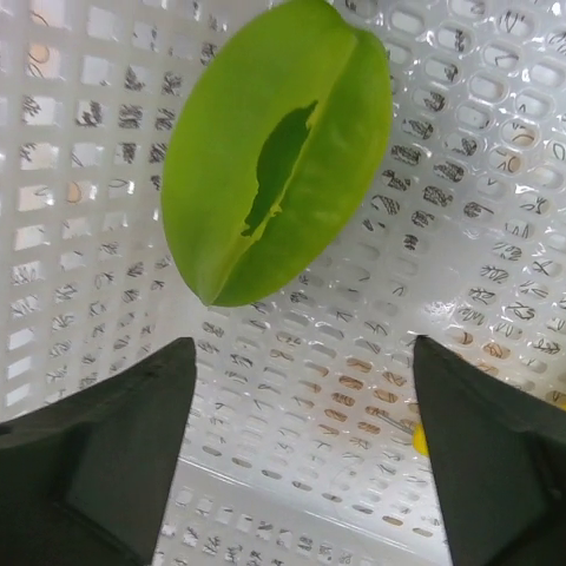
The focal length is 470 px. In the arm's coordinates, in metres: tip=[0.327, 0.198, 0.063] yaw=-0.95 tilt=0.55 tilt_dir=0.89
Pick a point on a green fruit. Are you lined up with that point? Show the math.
Green fruit: at (277, 146)
Where the gripper would land: (321, 302)
Error right in the image ≈ -0.003 m
Error up in the image ≈ 0.063 m
Image right, in the arm's axes = (cos(yaw), sin(yaw)) = (cos(-0.95), sin(-0.95)) = (0.582, -0.813)
Image up, in the arm's axes = (-sin(yaw), cos(yaw)) = (0.813, 0.582)
Move = error right × image right + error up × image up = -0.003 × (0.582, -0.813) + 0.063 × (0.813, 0.582) = (0.049, 0.039) m
Target = tip + move = (0.327, 0.198) + (0.049, 0.039) = (0.376, 0.237) m
Length of the move = √(0.049² + 0.039²) = 0.063 m
Lined up (within 0.02 m)? 0.063 ≥ 0.02, so no
